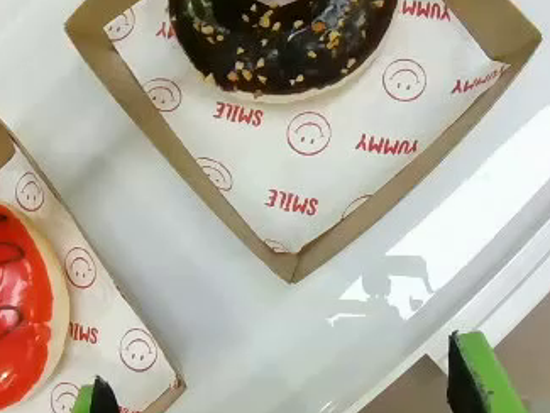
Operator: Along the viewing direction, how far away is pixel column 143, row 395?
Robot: 0.238 metres
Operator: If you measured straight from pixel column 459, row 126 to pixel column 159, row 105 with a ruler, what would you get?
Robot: 0.118 metres
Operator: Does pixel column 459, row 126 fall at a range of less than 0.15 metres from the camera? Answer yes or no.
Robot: No
